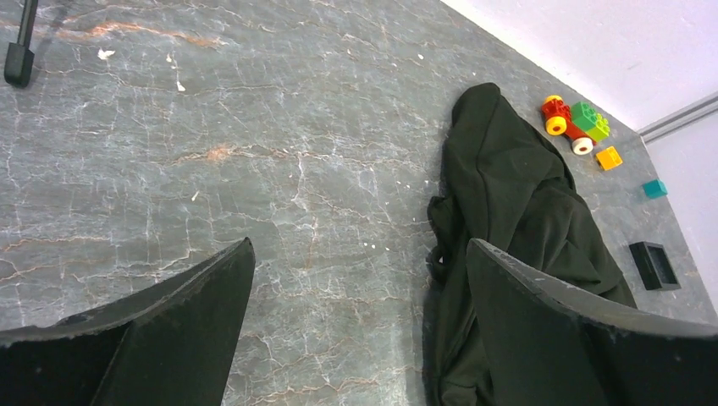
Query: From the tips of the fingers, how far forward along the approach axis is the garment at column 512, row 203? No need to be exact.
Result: 6 inches.
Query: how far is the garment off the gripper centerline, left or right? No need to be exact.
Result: 6 inches right.
